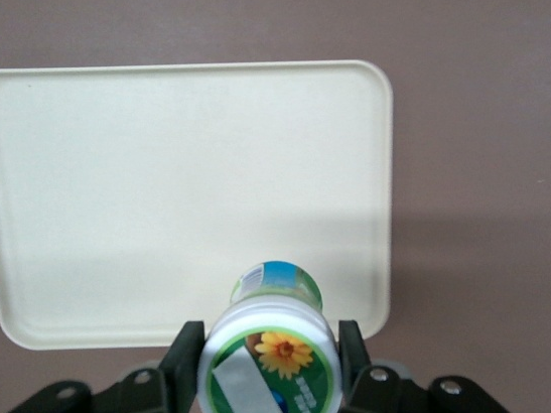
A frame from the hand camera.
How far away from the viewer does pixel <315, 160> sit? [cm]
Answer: 36.5 cm.
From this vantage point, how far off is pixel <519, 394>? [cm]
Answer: 40.3 cm.
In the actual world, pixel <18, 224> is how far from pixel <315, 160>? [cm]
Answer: 29.4 cm.
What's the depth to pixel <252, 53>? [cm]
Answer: 35.1 cm.
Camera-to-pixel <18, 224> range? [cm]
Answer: 38.8 cm.
